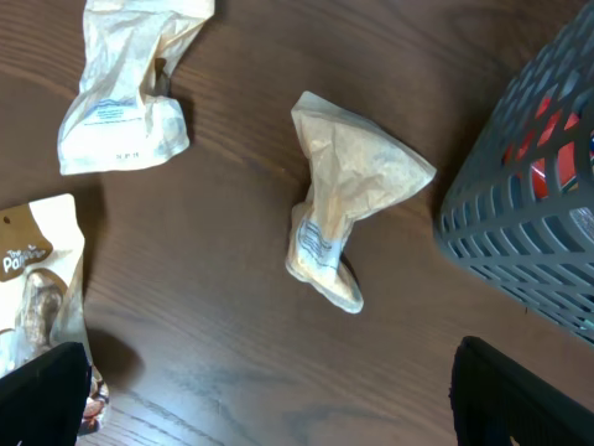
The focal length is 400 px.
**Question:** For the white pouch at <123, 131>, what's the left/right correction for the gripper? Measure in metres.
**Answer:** left: 0.113 metres

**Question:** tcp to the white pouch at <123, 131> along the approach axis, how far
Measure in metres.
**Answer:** approx. 0.299 metres

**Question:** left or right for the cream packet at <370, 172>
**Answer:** right

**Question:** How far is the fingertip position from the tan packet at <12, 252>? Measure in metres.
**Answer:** approx. 0.361 metres

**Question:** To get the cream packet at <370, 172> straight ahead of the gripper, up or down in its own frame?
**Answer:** down

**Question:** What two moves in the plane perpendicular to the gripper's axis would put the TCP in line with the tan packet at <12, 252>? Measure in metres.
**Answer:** left: 0.221 metres, then down: 0.120 metres

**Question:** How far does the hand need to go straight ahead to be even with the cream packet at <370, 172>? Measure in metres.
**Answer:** approx. 0.296 metres

